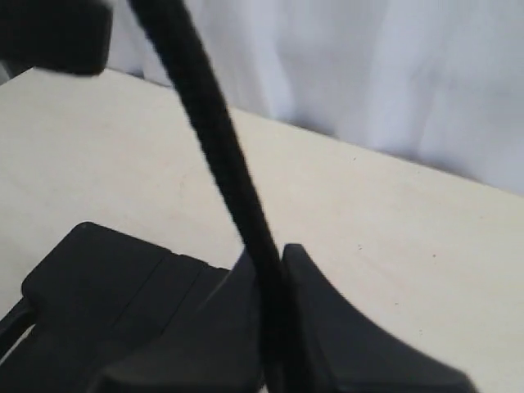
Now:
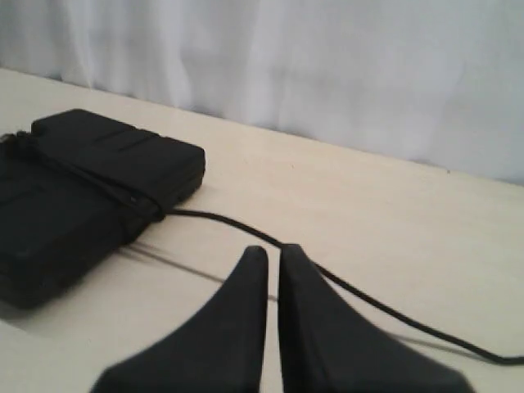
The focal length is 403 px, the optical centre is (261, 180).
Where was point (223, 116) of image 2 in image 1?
[336, 134]
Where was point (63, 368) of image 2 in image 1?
out of view
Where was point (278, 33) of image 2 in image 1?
[428, 20]
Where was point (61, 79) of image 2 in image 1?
[143, 77]
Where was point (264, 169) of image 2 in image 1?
[389, 259]
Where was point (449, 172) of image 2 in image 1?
out of view
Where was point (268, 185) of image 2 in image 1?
[393, 304]
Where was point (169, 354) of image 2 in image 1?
on the gripper
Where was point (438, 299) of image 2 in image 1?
out of view
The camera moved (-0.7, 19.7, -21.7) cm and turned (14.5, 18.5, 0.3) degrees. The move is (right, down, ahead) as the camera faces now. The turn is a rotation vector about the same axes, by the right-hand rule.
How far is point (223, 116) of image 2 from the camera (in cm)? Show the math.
In image 1: (336, 134)
Lens distortion: small
Without the rotation = (336, 134) rotated by (-14.5, -18.5, -0.3) degrees = (204, 237)
Parallax in y = 237 - 116 = 121 px
Pixels from centre = 237 - 180 = 57 px
Depth = (focal length * move down - pixels from centre * move ahead) / parallax = (403 * 19.7 - 57 * (-21.7)) / 121 = (7939.1 - (-1236.9)) / 121 = 9176 / 121 = 75.8 cm
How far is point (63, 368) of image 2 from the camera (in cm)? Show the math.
In image 1: out of view, so can't triangulate
Depth: about 29.6 cm
